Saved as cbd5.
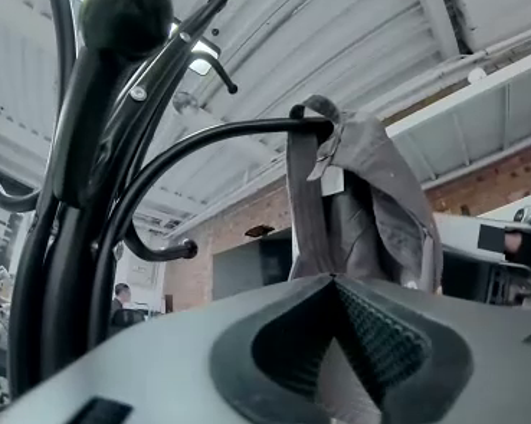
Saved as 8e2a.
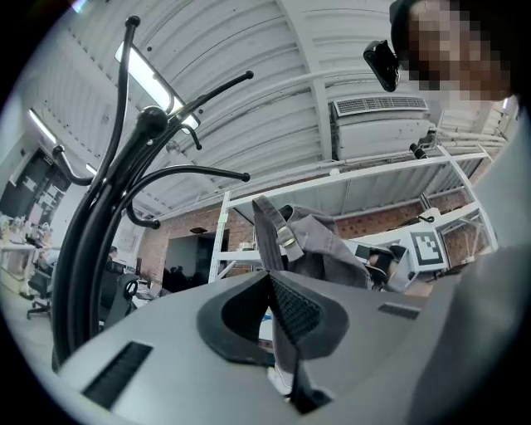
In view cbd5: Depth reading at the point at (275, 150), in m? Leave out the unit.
2.372
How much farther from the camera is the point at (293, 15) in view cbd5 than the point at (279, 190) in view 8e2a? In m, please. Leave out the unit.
0.203
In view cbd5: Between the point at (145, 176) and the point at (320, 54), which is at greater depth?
point at (320, 54)
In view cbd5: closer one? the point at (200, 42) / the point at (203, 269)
point at (200, 42)
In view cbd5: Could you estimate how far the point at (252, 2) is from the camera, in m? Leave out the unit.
1.006
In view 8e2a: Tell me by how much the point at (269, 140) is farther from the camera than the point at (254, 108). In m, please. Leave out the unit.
0.353
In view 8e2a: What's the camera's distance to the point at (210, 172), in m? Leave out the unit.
0.218
